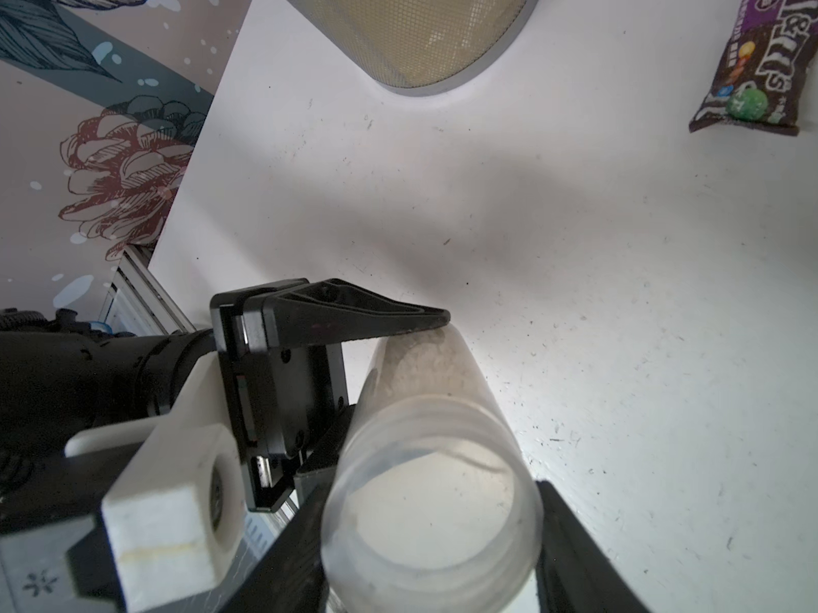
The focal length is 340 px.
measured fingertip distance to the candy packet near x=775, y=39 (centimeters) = 32.3
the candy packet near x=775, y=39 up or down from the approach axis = up
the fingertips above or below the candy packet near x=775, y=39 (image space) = below
